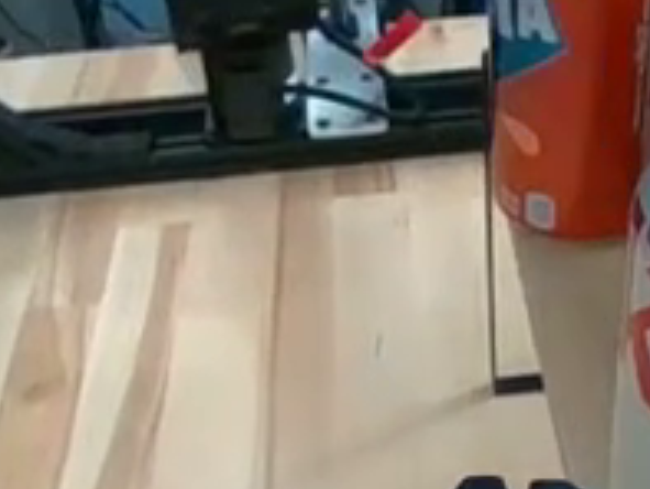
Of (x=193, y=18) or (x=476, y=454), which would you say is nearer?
(x=476, y=454)

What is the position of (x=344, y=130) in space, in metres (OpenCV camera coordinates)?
(0.015, -0.072, 0.704)

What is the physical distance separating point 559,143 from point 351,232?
0.304 metres

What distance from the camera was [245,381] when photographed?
1.804 feet

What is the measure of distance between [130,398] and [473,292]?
0.190 meters

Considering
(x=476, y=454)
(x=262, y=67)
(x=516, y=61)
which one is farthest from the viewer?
(x=262, y=67)

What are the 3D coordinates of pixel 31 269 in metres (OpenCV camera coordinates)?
(-0.170, 0.016, 0.650)

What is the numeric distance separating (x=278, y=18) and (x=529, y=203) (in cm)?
31.7

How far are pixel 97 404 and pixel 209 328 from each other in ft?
0.241

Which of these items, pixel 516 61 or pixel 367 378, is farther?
pixel 367 378

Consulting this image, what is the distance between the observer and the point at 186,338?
22.99 inches

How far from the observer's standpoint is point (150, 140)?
2.326 ft

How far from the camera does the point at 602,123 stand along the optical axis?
33.5cm

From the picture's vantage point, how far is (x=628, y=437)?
231mm

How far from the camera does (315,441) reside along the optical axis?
1.680 ft

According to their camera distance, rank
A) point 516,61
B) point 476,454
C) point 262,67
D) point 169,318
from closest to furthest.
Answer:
point 516,61
point 476,454
point 169,318
point 262,67

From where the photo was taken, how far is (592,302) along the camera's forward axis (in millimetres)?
343

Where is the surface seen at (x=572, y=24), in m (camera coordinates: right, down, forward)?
(0.074, -0.064, 0.318)

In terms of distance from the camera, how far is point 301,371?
0.551 metres

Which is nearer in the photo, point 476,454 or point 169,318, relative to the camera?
point 476,454

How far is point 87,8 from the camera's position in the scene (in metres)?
1.927

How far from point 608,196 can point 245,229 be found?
1.103 feet

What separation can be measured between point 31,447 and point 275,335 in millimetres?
135
